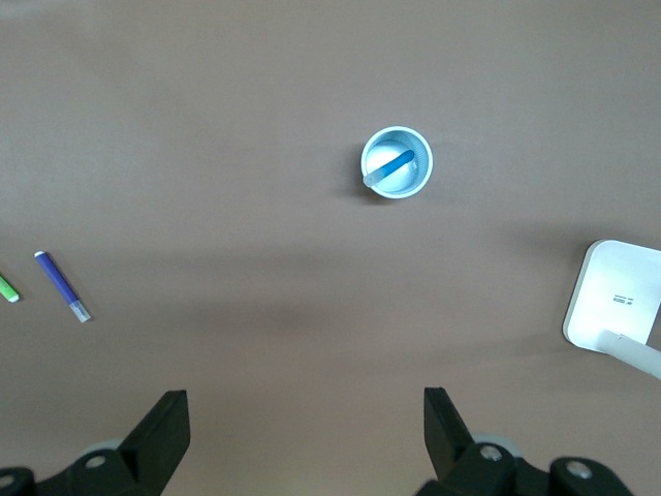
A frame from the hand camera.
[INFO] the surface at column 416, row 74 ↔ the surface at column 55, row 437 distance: 84.0 centimetres.
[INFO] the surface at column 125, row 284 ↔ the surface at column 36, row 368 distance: 22.1 centimetres.
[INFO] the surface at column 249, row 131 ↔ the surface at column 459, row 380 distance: 50.6 centimetres.
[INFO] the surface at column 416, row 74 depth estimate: 57.8 centimetres.
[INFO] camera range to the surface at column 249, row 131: 60.1 centimetres.
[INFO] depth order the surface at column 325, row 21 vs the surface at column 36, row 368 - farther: The surface at column 36, row 368.
